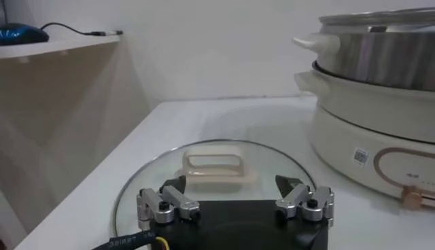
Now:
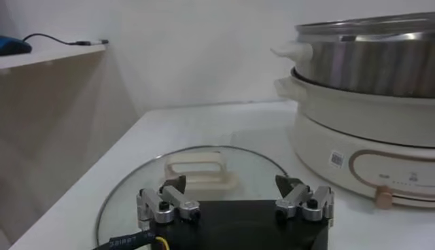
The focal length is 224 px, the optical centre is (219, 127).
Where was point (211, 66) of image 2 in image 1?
[225, 59]
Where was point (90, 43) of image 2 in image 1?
[105, 34]
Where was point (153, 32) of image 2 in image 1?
[168, 24]
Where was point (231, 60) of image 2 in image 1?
[246, 53]
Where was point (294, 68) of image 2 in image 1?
[316, 62]
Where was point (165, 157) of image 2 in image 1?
[182, 149]
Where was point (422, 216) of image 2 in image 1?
out of view
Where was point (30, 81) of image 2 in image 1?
[45, 71]
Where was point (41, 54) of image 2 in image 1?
[57, 43]
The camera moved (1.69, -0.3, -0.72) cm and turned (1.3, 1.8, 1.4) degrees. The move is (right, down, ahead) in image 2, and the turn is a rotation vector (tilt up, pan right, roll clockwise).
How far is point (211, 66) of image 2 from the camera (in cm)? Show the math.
Same point in image 1: (225, 59)
Lens distortion: small
With the camera's turn undone = (225, 59) rotated by (-1.3, -1.8, -1.4) degrees = (216, 64)
Shift in x = 216 - 211 = 5 px, too small to triangulate
Depth by eye ≈ 66.4 cm
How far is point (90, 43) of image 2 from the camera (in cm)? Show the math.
Same point in image 1: (105, 34)
Lens distortion: small
With the camera's turn undone = (105, 34) rotated by (-1.3, -1.8, -1.4) degrees = (95, 41)
Shift in x = 95 - 90 = 5 px, too small to triangulate
Depth by eye ≈ 60.0 cm
